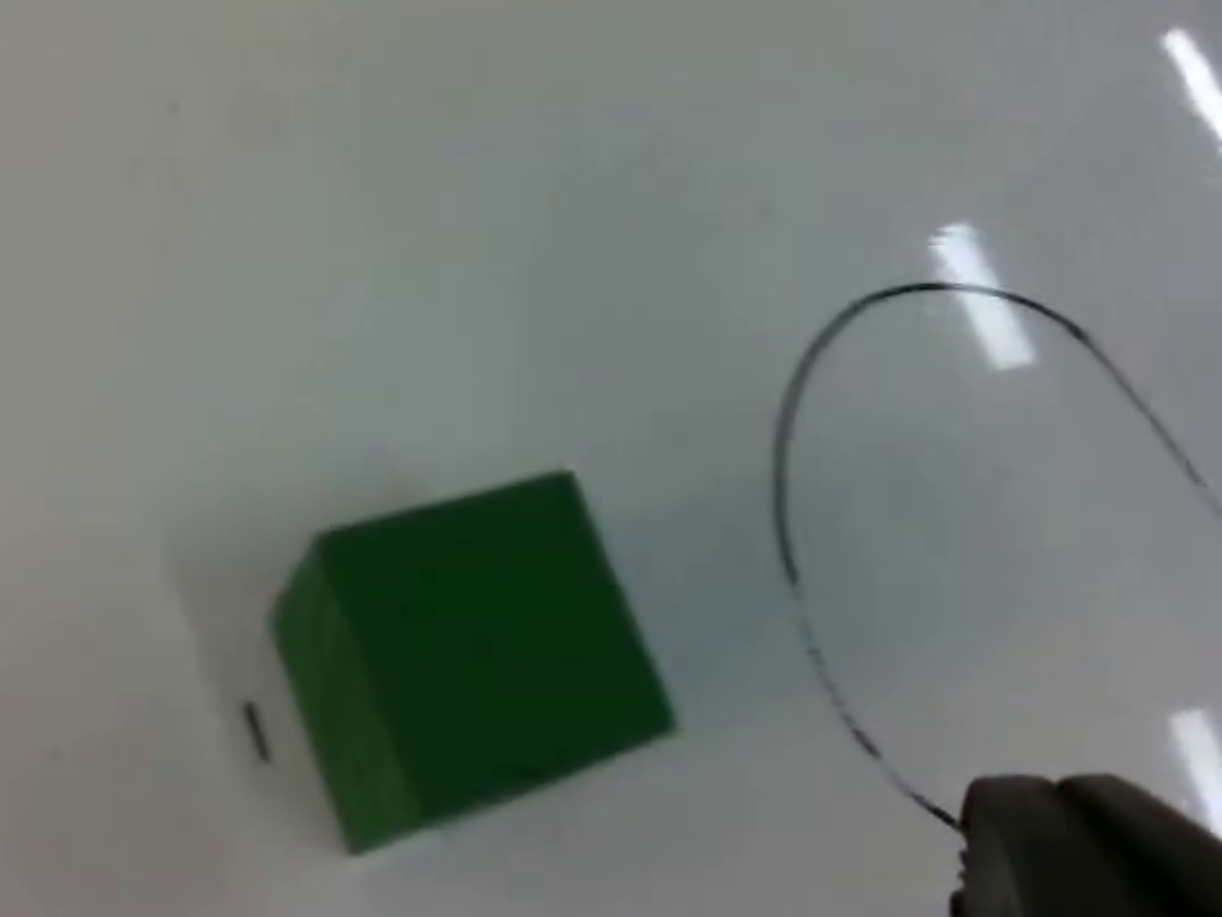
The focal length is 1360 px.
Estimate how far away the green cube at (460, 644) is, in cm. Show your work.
Actual size ≈ 4.9 cm
Edges: (410, 510), (516, 794)
Size in pixels = √((516 - 410)² + (794 - 510)²) = 303 px
Depth = focal length · actual size / size in pixels = 1360 · 4.9 / 303 = 22.0 cm
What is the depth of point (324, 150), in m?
0.315
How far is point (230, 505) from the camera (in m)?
0.274
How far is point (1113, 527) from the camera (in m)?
0.350
